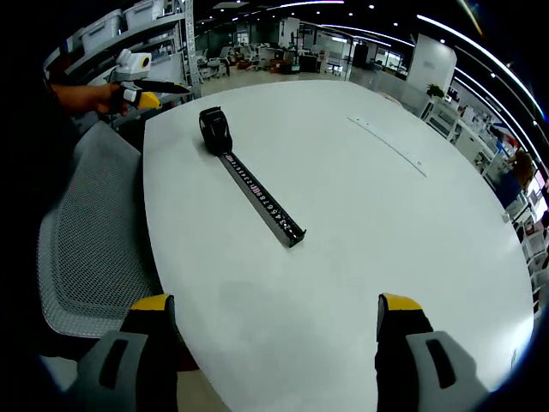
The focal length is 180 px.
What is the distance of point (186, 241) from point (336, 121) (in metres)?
0.486

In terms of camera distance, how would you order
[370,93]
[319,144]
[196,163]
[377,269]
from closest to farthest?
[377,269], [196,163], [319,144], [370,93]

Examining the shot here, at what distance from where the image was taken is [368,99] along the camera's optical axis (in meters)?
0.680

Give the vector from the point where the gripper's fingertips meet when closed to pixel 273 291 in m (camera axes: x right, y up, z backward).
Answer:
(-0.010, -0.033, -0.076)

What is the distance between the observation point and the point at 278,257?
22.6 cm

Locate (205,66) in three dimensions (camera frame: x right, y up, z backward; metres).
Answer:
(-1.783, 3.568, -3.116)

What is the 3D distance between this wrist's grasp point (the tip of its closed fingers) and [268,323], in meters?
0.085

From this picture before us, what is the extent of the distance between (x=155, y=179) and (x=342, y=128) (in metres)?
0.475

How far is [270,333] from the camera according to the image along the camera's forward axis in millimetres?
171

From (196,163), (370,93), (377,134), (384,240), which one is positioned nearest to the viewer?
(384,240)

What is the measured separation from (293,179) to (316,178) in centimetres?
4.3

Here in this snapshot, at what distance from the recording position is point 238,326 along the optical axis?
173 mm

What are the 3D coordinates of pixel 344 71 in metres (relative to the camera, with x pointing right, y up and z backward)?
(1.935, 4.081, -3.848)

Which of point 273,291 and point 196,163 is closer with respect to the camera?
point 273,291

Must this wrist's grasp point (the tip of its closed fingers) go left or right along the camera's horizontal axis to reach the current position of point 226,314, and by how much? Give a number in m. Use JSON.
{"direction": "left", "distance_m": 0.064}

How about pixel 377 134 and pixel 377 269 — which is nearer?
pixel 377 269

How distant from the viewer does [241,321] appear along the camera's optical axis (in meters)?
0.177

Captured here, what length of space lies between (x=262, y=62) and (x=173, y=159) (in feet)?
16.902

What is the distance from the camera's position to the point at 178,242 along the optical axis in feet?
0.752

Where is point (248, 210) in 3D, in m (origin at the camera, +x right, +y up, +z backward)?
(-0.044, 0.001, -0.267)

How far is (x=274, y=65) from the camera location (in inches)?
137.61

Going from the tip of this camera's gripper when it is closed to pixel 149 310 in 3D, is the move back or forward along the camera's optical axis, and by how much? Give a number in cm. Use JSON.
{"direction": "back", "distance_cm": 5.0}

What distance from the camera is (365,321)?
0.177 m

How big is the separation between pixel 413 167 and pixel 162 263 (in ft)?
1.880

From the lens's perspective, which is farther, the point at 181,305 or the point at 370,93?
the point at 370,93

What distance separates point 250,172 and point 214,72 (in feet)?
15.578

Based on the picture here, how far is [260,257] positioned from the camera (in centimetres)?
22.5
